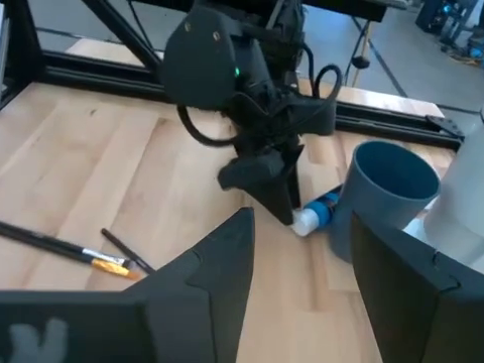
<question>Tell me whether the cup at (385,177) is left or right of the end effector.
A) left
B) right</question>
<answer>B</answer>
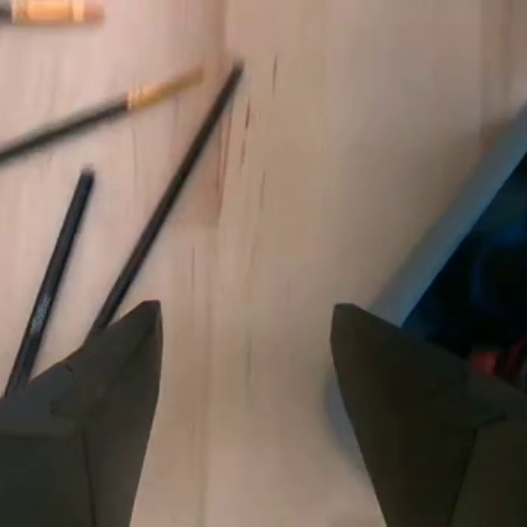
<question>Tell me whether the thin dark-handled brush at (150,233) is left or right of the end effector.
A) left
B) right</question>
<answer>A</answer>
